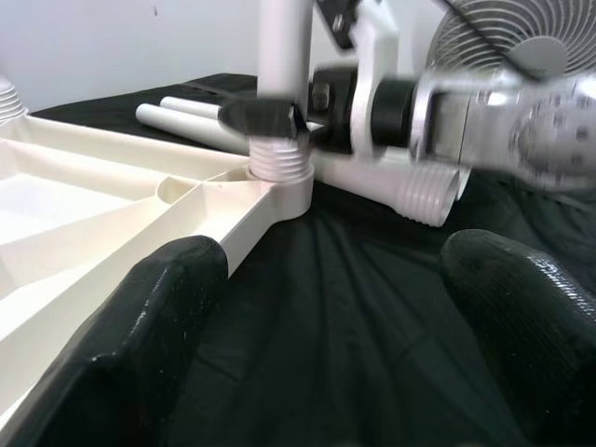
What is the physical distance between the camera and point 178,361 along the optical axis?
0.072 m

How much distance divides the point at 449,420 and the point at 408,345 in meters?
0.044

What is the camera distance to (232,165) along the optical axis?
0.296 m

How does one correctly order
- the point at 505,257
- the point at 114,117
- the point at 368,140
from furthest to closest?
the point at 114,117
the point at 368,140
the point at 505,257

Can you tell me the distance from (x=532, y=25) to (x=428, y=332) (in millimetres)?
383

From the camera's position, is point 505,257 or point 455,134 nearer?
point 505,257

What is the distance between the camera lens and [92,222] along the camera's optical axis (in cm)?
24.4

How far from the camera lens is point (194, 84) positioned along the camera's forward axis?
62.6cm

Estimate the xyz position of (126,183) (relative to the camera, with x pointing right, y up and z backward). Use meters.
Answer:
(-0.148, 0.031, -0.314)

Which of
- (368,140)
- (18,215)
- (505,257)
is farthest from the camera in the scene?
(18,215)

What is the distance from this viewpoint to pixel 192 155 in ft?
1.008

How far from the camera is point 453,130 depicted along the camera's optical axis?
0.215 m

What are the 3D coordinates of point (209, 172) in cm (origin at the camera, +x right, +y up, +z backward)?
(-7.5, 3.9, -30.5)

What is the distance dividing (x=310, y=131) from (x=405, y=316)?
0.134m

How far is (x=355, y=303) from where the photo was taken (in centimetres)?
24.0

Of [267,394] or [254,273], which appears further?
[254,273]

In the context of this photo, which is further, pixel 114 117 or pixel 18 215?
pixel 114 117

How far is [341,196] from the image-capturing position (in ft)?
1.121

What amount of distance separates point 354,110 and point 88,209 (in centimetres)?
22.8

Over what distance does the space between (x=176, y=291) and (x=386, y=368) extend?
16.1 cm

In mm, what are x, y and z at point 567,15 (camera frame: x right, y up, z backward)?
(277, 215, -393)

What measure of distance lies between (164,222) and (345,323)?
0.414ft

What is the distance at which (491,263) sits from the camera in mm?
79
